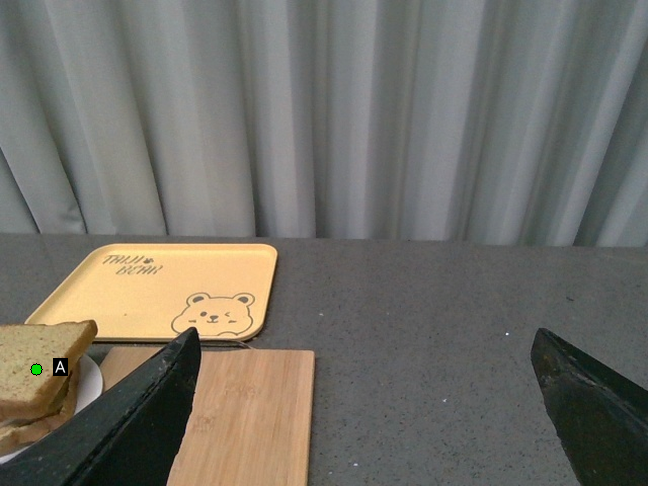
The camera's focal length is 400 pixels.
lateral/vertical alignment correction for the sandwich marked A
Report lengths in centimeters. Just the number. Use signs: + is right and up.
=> -27, -20
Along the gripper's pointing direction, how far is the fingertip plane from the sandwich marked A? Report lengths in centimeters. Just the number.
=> 18
